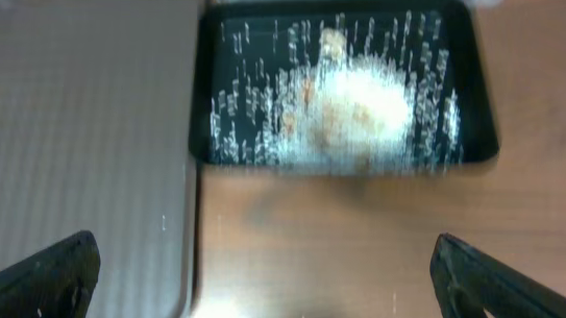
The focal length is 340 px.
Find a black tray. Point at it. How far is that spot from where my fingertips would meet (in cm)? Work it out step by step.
Where the fingertips would meet: at (259, 263), depth ≈ 9.5 cm
Black tray: at (434, 17), depth ≈ 36.4 cm
Forward = object depth - fingertip depth = 36.4 - 9.5 = 26.9 cm
Right of the fingertips ≈ 18.8 cm
Down from the fingertips ≈ -16.7 cm
Distance = √(forward² + right² + down²) = √(26.9² + 18.8² + (-16.7)²) = 36.8 cm
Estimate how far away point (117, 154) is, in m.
0.355
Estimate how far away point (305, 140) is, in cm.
34.2
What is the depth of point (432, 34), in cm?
36.7
